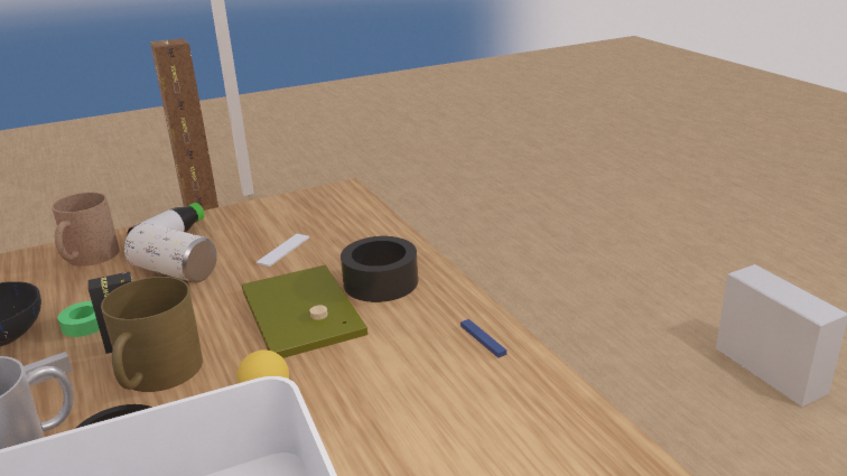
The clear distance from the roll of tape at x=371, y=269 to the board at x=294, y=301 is 0.7 cm.
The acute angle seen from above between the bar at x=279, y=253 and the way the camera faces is 28 deg.
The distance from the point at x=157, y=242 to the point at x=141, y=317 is 18.7 cm.
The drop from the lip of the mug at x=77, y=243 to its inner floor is 8.5 cm.
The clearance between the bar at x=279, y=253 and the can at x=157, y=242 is 5.7 cm.
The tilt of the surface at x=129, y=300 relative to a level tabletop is 90 deg.
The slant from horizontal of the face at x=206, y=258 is 90 deg.
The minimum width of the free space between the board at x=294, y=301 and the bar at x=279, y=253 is 5.3 cm.
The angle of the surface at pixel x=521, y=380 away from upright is 90 deg.
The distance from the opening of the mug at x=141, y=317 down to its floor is 9.1 cm.
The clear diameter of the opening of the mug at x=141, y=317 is 9.1 cm.
